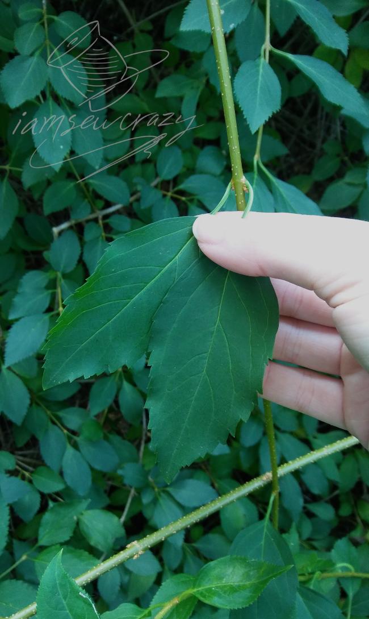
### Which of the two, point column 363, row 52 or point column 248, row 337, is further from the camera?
point column 363, row 52

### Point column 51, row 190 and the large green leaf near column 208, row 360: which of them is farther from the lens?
point column 51, row 190

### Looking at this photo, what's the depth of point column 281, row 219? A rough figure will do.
0.20m

